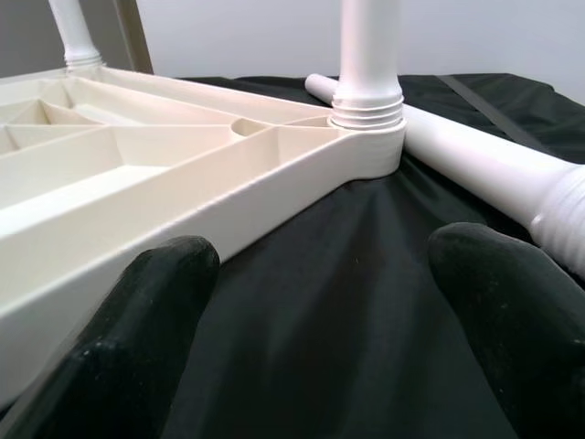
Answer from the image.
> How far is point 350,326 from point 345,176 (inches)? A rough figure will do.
5
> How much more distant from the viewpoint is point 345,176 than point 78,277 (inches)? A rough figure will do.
5
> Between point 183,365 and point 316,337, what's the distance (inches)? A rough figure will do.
3
